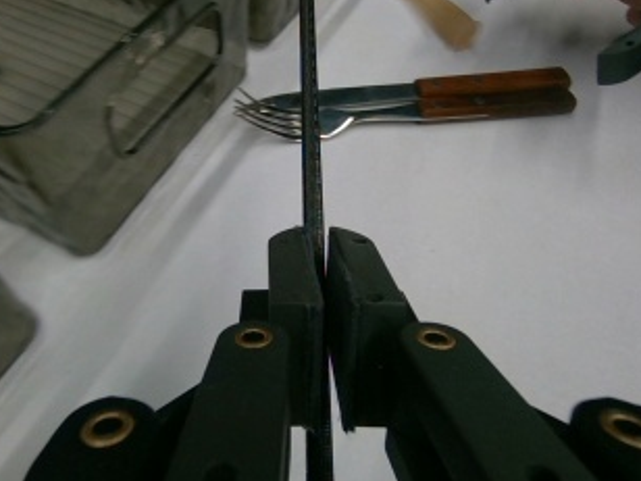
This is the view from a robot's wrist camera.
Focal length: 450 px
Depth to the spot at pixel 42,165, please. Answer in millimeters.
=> 140
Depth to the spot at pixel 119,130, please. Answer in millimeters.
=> 169
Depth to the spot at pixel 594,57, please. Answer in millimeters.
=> 319
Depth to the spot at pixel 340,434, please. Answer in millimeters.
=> 168
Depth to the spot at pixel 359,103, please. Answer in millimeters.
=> 260
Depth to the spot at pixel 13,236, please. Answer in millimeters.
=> 190
